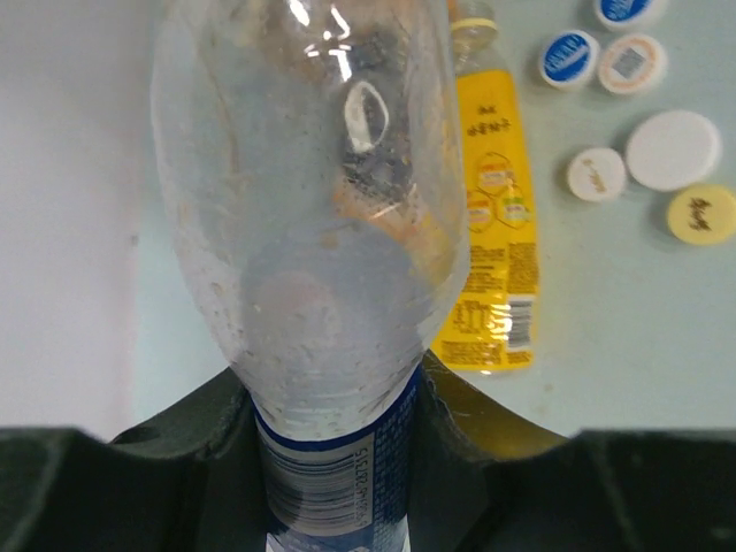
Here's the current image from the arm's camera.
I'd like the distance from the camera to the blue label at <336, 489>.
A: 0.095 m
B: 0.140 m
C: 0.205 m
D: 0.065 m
A
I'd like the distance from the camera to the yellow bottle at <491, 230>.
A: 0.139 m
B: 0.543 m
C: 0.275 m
C
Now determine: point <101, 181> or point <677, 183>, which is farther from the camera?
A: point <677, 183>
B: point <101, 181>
B
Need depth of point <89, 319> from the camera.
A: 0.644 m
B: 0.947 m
A
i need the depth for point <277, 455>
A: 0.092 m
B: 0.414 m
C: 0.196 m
A
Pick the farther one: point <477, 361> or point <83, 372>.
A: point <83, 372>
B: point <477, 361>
A
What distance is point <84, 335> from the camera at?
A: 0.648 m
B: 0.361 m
A
